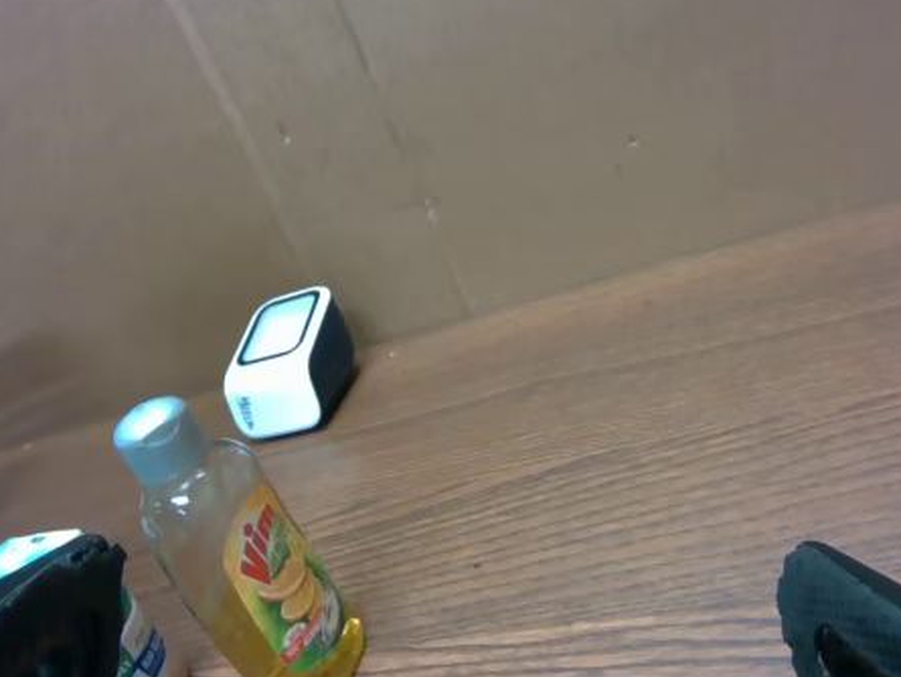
fingertips → the bottle: 8.6 inches
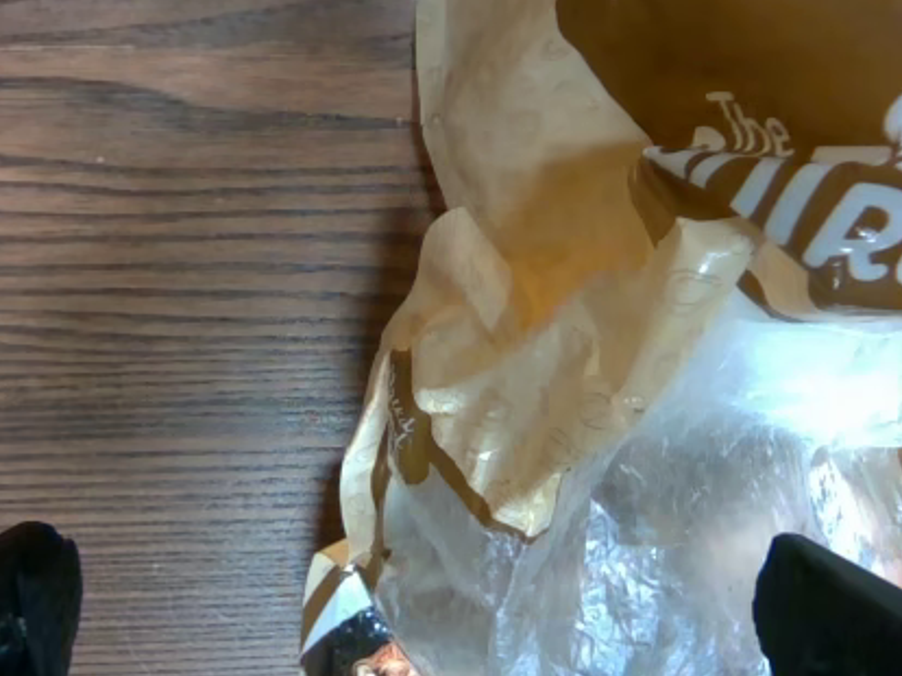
fingertips → the snack bag at pixel (628, 315): 1.7 inches
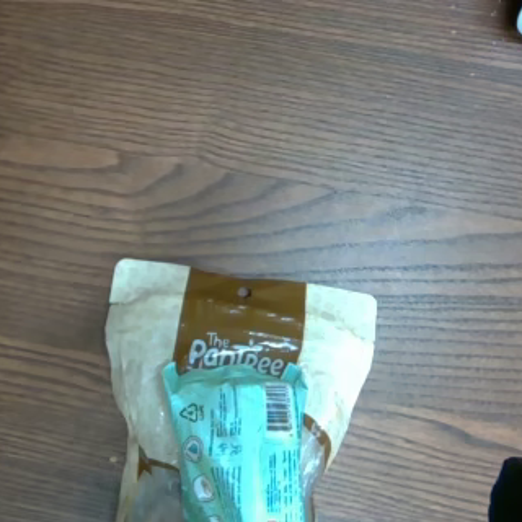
fingertips → the snack pouch: 7.7 inches
